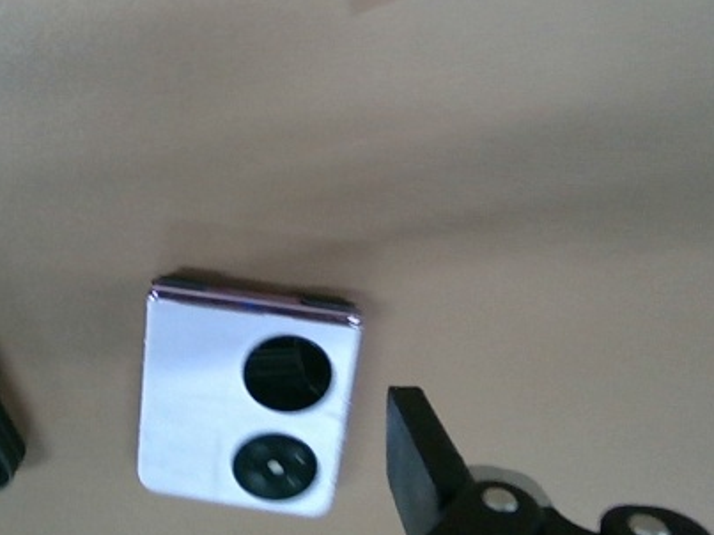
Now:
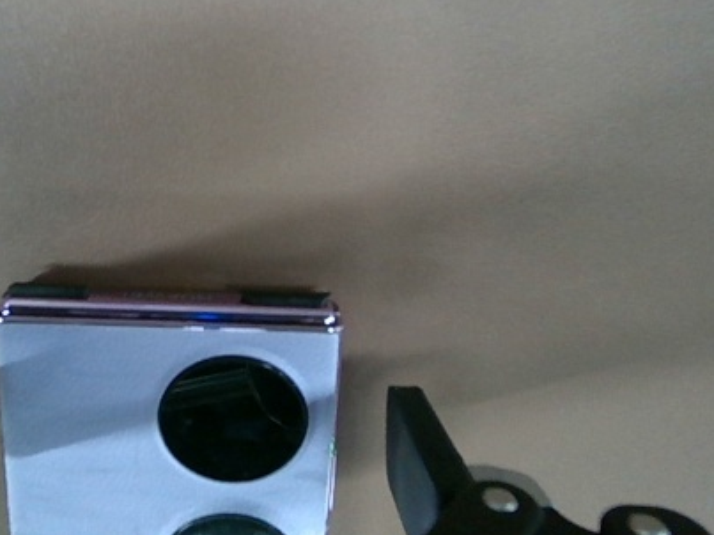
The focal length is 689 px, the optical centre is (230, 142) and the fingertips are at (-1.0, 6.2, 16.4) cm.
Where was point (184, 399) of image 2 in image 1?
[259, 358]
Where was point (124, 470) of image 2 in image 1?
[217, 398]
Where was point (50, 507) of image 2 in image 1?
[168, 417]
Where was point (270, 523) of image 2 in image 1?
[303, 442]
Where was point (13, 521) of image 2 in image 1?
[143, 423]
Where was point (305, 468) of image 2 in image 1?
[330, 410]
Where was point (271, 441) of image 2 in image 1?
[309, 390]
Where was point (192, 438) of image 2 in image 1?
[260, 382]
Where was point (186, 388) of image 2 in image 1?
[261, 351]
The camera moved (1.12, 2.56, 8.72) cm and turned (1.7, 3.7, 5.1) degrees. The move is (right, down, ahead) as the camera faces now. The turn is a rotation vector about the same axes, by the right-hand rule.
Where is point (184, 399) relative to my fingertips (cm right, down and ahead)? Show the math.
Match in image 1: (259, 358)
Lens distortion: small
With the camera's turn undone = (259, 358) rotated by (-1.7, -3.7, -5.1) degrees = (235, 379)
Disparity in x = 235 − 184 = 51 px
Pixels from centre = 235 − 230 = 5 px
Depth = (focal length × move right − pixels from centre × move ahead) / disparity = (689 × 1.12 − 5 × 8.72) / 51 = (771.68 − 43.6) / 51 = 728.08 / 51 = 14.3 cm
Right of the camera = (x − centre x) × depth / focal length = (184 − 230) × 14.3 / 689 = -1.0 cm
Down from the camera = (y − centre y) × depth / focal length = (399 − 142) × 14.3 / 689 = 5.3 cm
Offset = (right, down, depth) − fingertips = (-1.0, 5.3, 14.3) − (-1.0, 6.2, 16.4) = (0.0, -0.9, -2.1) cm
Is that point where the fingertips would close? maybe
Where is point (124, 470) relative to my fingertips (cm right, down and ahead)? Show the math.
Match in image 1: (217, 398)
Lens distortion: small
With the camera's turn undone = (217, 398) rotated by (-1.7, -3.7, -5.1) degrees = (196, 424)
Disparity in x = 196 − 124 = 72 px
Pixels from centre = 196 − 230 = -34 px
Depth = (focal length × move right − pixels from centre × move ahead) / disparity = (689 × 1.12 − (-34) × 8.72) / 72 = (771.68 − (-296.48)) / 72 = 1068.16 / 72 = 14.8 cm
Right of the camera = (x − centre x) × depth / focal length = (124 − 230) × 14.8 / 689 = -2.3 cm
Down from the camera = (y − centre y) × depth / focal length = (470 − 142) × 14.8 / 689 = 7.0 cm
Offset = (right, down, depth) − fingertips = (-2.3, 7.0, 14.8) − (-1.0, 6.2, 16.4) = (-1.3, 0.8, -1.6) cm
Is that point where the fingertips would close? yes
